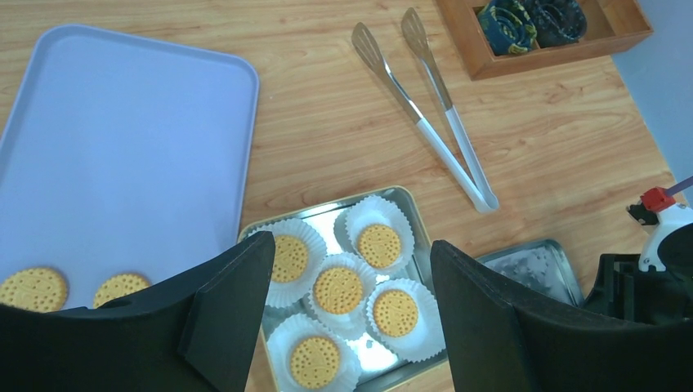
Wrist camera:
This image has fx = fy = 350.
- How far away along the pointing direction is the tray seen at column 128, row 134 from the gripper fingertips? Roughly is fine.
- 8 inches.
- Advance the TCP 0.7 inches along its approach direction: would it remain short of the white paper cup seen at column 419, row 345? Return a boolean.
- True
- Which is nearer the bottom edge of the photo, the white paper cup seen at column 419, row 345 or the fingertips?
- The white paper cup seen at column 419, row 345.
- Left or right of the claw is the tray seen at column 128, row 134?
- Left.
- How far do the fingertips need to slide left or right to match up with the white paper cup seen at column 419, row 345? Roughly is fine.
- 3 inches to the right.
